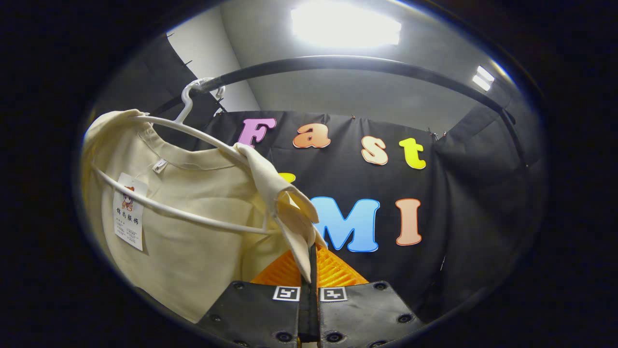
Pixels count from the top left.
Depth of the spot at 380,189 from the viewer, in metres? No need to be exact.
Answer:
Roughly 0.75 metres.
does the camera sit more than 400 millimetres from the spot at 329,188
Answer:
Yep
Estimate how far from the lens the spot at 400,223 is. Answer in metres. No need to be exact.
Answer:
0.66 metres.
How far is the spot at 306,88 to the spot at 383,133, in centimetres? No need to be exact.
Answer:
About 166 centimetres, straight-line.
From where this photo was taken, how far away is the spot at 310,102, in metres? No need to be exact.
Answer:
Looks like 2.27 metres.
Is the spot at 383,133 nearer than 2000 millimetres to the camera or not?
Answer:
Yep
